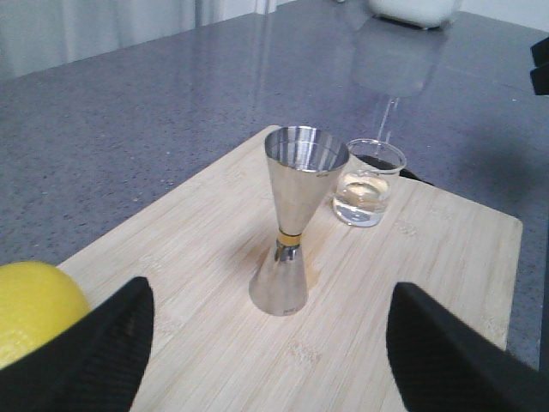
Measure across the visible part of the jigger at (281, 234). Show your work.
Physical size ≈ 12.2 cm
Opposite edges: (260, 308), (313, 127)
Size in the image = √((313 − 260)² + (308 − 127)²) = 189 px
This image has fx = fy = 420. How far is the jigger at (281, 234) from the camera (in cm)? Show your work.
Depth = focal length × physical size ÷ size in the image = 420 × 12.2 ÷ 189 = 27.1 cm
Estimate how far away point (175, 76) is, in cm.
61.0
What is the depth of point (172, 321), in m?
0.262
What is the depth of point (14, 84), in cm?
52.4
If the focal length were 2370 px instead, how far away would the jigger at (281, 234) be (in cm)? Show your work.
Depth = focal length × physical size ÷ size in the image = 2370 × 12.2 ÷ 189 = 153.0 cm
